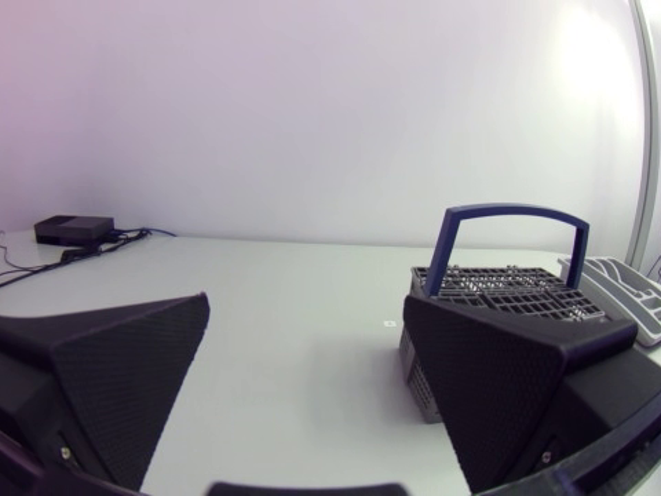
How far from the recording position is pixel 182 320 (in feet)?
0.270

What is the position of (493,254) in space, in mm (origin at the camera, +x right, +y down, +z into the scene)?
(470, 25, 812)

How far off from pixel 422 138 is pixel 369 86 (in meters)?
0.189

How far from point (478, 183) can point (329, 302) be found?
572 mm

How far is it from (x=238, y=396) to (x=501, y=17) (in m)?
1.079

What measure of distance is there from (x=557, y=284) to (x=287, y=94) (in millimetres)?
678

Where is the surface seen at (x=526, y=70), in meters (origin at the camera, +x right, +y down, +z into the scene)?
(0.607, -0.512, 0.692)

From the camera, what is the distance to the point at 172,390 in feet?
0.248

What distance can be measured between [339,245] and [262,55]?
521 mm

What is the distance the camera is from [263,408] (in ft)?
0.947

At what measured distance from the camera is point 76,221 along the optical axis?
64.1cm

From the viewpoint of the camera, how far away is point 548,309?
0.273m

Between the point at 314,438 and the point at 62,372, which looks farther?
the point at 314,438

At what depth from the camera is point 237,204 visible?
2.518 feet

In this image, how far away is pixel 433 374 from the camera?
0.284ft

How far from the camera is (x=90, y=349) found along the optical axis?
0.044 m

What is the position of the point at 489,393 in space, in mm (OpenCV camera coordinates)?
(37, 34, 60)

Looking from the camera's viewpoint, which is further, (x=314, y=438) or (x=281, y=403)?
(x=281, y=403)

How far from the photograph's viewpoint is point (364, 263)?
70.1 cm

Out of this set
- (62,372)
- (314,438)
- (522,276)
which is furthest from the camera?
(522,276)

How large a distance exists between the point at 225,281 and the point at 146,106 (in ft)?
1.708

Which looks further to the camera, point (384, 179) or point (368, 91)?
point (384, 179)

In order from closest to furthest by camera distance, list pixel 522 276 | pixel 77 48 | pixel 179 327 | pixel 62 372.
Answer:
pixel 62 372 < pixel 179 327 < pixel 522 276 < pixel 77 48
